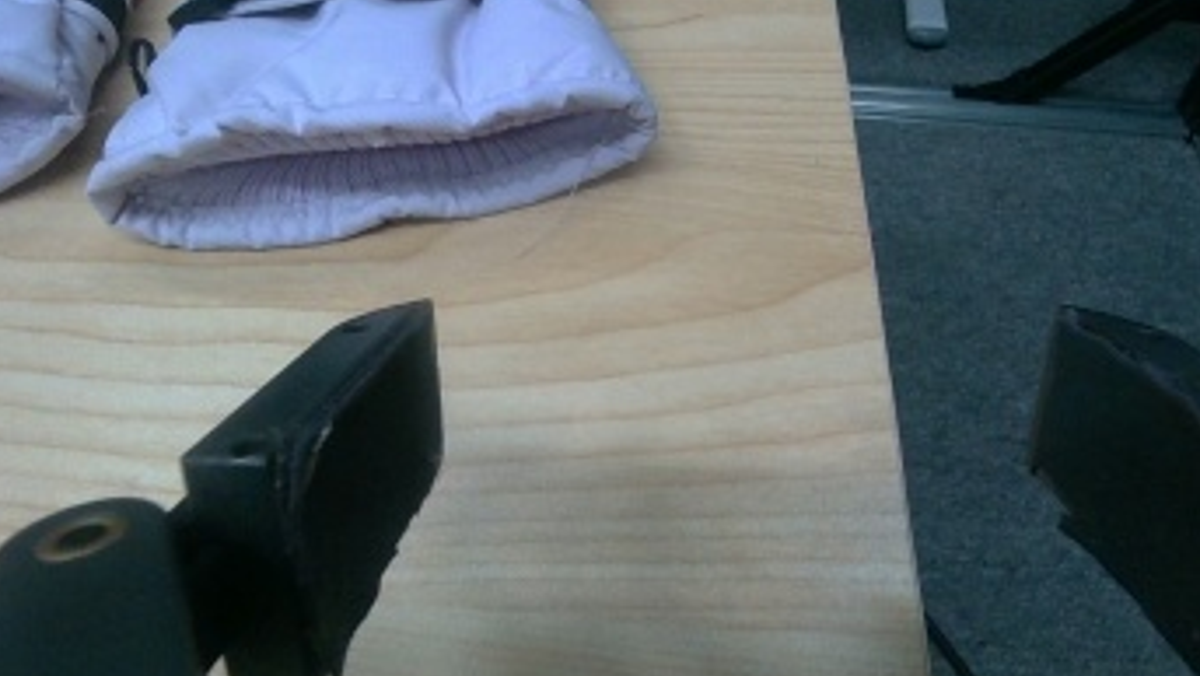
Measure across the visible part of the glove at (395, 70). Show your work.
Physical span: about 10.2 cm
Opposite edges: (152, 70), (627, 70)
Span in the image = 627 - 152 = 475 px
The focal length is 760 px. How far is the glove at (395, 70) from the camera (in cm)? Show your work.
Distance from the camera = focal length * physical span / span in the image = 760 * 10.2 / 475 = 16.3 cm
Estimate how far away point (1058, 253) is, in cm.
101.9
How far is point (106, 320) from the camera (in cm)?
15.7
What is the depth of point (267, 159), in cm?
16.0
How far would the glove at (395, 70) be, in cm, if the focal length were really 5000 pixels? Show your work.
Distance from the camera = focal length * physical span / span in the image = 5000 * 10.2 / 475 = 107.4 cm
